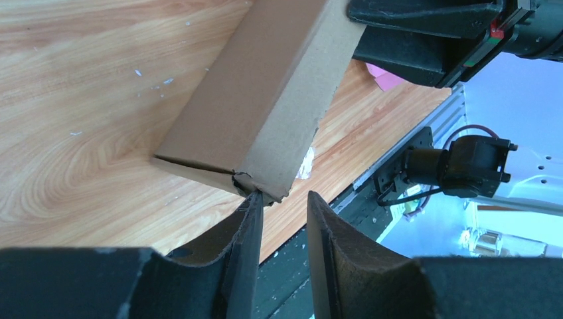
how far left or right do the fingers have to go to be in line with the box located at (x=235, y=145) Approximately 0.027 m to the left.
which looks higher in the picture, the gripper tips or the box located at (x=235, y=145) The box located at (x=235, y=145) is higher in the picture.
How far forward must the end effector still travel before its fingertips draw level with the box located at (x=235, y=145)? Around 0.026 m forward.
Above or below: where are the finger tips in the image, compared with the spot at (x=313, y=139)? In the image, the finger tips are below the spot at (x=313, y=139).
